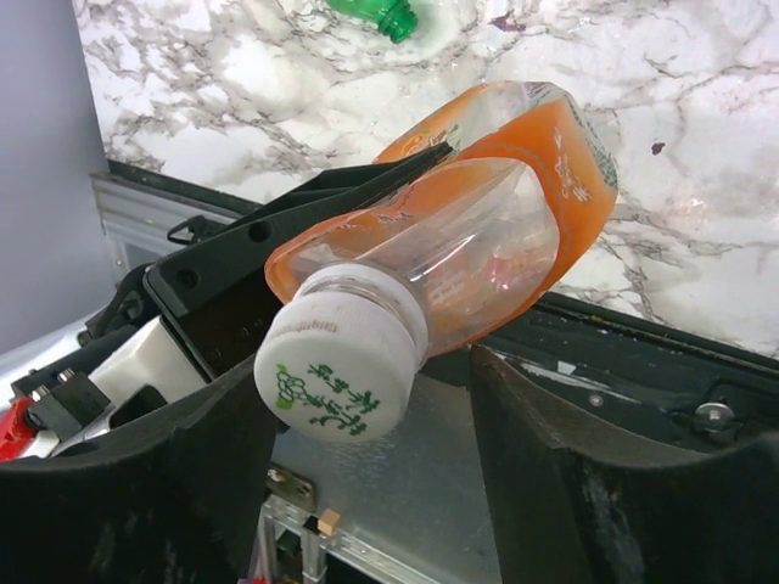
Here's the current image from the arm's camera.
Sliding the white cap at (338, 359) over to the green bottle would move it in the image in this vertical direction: up.
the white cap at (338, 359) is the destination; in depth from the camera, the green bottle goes closer
